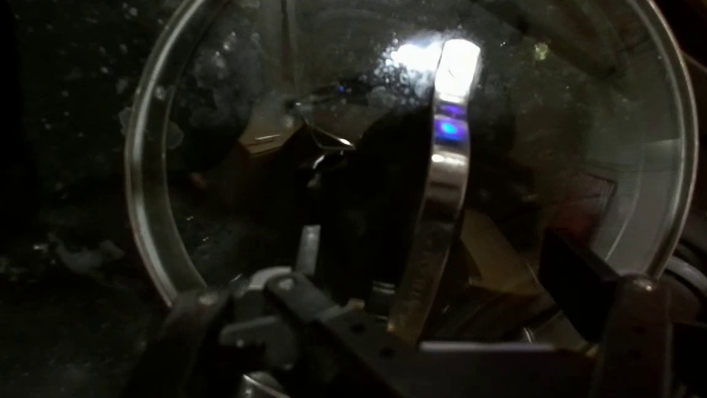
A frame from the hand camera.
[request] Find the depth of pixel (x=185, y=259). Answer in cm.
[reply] around 20.9 centimetres
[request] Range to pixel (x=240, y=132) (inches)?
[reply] around 7.8 inches
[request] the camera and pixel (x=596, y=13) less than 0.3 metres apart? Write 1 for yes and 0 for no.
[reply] 1
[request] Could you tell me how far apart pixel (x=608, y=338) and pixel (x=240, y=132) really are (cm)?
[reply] around 15.7 centimetres
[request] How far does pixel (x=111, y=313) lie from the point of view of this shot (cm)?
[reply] around 22.9 centimetres
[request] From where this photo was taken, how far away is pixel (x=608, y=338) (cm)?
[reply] around 9.1 centimetres
